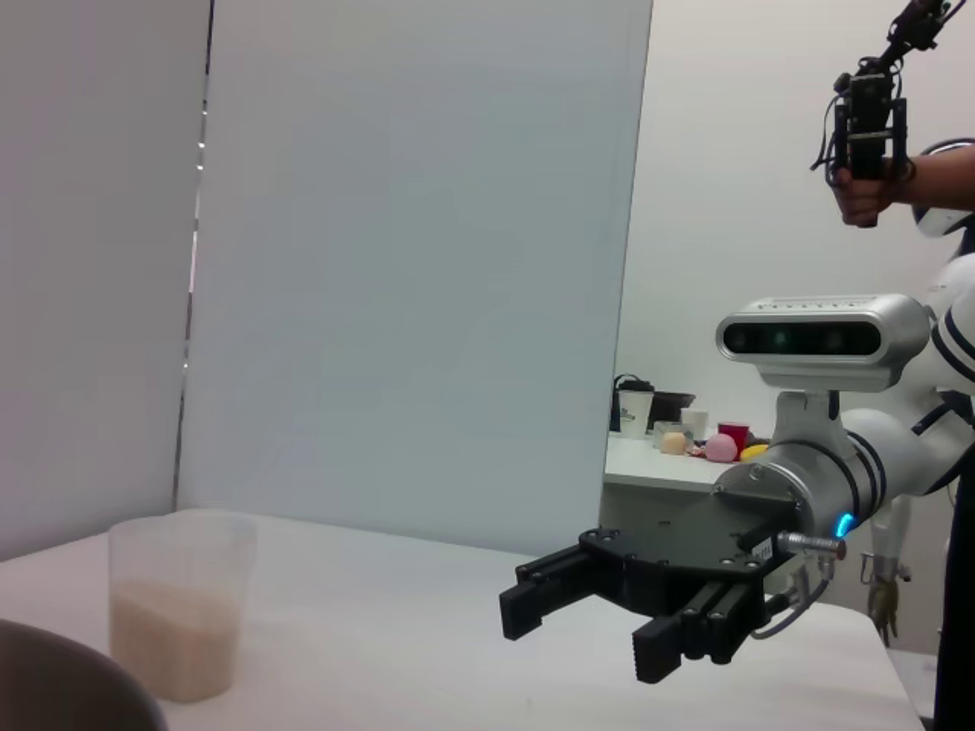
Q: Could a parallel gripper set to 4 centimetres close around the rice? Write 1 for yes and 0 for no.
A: 0
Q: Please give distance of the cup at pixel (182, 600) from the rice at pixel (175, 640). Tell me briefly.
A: From the cup to the rice it is 1.9 centimetres.
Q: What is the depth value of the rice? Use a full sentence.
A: In camera coordinates, the rice has a depth of 45.7 centimetres.
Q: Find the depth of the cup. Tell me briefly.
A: The depth of the cup is 45.8 centimetres.
